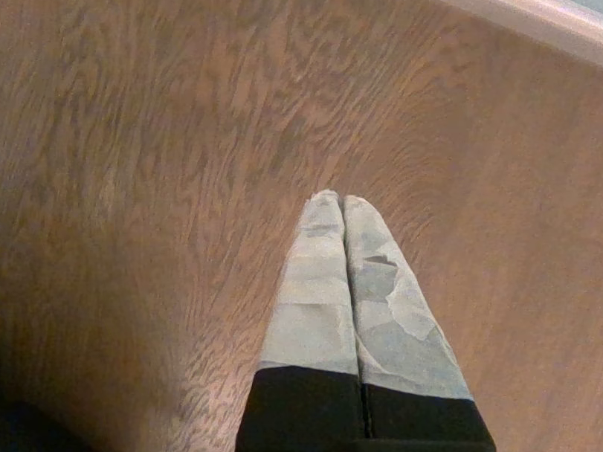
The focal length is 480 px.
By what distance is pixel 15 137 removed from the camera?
608 millimetres

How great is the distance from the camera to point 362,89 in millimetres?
650

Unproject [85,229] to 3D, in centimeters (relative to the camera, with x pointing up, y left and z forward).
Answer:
(-0.5, 29.1, 63.5)

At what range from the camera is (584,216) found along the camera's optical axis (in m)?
0.726

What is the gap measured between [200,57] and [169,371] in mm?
435

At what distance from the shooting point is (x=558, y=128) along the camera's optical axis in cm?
69.4

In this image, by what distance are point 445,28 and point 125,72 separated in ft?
1.405

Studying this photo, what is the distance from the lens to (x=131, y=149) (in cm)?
62.7

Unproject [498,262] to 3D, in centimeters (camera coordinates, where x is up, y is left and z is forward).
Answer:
(-5.6, -29.7, 72.1)

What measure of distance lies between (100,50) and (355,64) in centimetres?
33.0

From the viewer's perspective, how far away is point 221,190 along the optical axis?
0.649 m

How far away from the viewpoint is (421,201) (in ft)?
2.261

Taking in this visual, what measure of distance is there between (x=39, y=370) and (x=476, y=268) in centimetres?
64.7

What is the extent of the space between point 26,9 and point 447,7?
540mm

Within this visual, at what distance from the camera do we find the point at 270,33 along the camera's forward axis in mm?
624

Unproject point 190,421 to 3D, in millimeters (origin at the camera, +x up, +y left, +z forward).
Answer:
(-288, 163, 693)

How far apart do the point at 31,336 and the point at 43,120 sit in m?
0.293

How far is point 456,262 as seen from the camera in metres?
0.712
